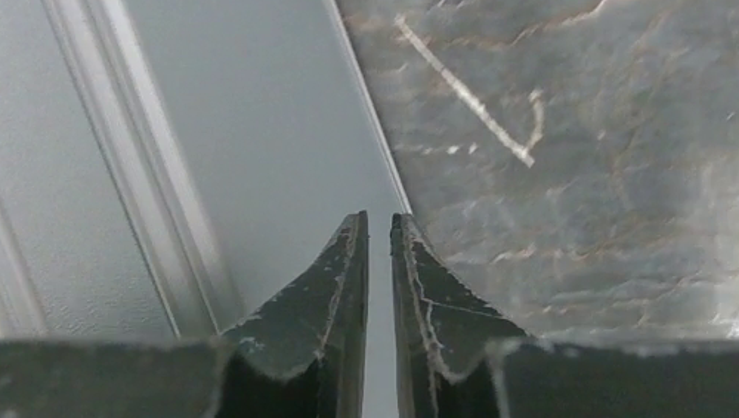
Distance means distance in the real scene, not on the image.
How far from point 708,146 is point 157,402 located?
200mm

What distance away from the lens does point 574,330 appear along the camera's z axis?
227mm

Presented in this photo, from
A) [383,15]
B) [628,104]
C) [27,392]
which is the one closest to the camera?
[27,392]

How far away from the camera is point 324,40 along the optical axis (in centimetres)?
22.1

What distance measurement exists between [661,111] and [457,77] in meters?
0.067

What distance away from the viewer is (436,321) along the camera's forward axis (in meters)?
0.085

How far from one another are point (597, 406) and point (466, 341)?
4.5 centimetres

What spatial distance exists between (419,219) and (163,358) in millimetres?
207

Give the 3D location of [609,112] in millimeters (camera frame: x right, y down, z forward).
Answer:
(78, -31, 203)

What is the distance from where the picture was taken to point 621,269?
8.46 inches

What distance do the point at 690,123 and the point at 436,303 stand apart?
14.2 centimetres

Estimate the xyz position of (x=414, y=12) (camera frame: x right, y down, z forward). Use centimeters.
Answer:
(1.6, -6.9, 21.9)

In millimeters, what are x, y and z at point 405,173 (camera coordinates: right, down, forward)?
(14, -13, 236)

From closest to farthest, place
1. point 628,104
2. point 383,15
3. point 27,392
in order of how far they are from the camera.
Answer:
point 27,392
point 628,104
point 383,15

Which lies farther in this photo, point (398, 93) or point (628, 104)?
point (398, 93)

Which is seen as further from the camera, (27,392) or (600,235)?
(600,235)

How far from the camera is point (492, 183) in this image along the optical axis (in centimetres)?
22.4

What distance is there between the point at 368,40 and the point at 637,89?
9.4cm

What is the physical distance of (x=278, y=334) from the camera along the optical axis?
0.081 m

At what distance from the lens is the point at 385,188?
23.0cm

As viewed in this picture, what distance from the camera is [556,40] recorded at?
0.203m

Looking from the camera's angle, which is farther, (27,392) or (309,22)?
(309,22)

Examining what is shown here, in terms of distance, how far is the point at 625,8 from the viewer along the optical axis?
193 millimetres
